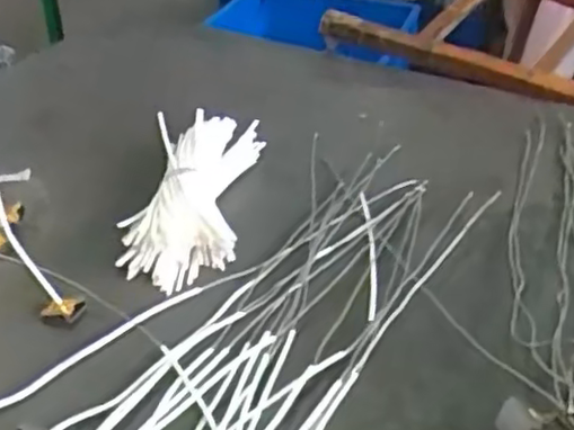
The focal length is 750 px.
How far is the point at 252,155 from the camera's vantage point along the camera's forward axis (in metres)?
0.952

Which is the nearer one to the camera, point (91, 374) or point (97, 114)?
point (91, 374)

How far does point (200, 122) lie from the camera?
38.20 inches

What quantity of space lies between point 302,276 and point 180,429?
214 millimetres

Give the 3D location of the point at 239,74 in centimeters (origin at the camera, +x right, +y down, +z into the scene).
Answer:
(-7.4, -22.1, 118.4)

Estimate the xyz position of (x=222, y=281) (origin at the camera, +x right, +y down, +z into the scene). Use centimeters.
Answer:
(-6.3, 6.5, 73.4)

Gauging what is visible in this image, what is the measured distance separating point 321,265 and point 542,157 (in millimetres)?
353

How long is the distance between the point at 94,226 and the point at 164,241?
4.42 inches

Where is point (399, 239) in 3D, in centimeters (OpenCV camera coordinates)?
(11.9, 2.5, 78.8)

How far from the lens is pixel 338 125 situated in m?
1.070

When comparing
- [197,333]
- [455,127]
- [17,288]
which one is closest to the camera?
[197,333]

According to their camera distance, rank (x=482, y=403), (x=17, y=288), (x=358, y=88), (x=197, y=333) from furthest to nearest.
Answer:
(x=358, y=88) → (x=17, y=288) → (x=197, y=333) → (x=482, y=403)

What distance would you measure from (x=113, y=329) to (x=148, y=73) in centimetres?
65.9

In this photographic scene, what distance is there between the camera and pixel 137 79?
123.2cm

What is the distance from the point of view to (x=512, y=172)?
0.891 meters

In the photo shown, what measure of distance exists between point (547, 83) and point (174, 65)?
0.590m

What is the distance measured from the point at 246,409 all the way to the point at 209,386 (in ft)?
0.125

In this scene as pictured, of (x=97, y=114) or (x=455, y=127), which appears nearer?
(x=455, y=127)

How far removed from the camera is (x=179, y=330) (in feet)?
2.171

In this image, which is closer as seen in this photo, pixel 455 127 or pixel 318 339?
pixel 318 339

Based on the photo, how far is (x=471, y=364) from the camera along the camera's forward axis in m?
0.616

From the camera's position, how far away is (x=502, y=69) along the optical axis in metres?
1.150

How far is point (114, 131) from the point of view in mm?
1111
